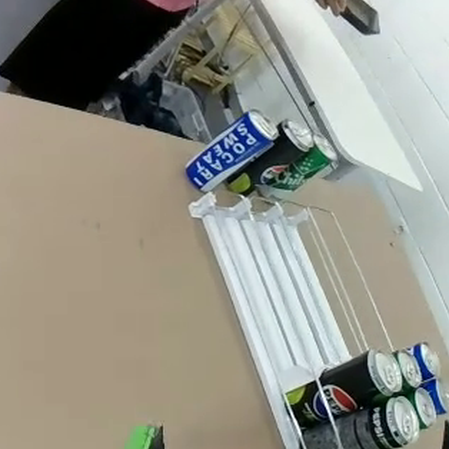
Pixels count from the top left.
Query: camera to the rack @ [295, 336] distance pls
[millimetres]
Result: Approximately 697 mm.
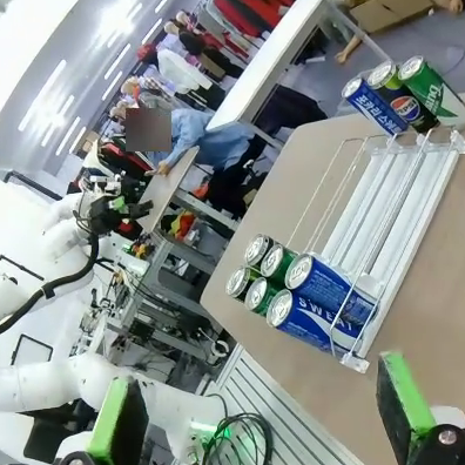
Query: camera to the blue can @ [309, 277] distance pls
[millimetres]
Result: Approximately 532 mm.
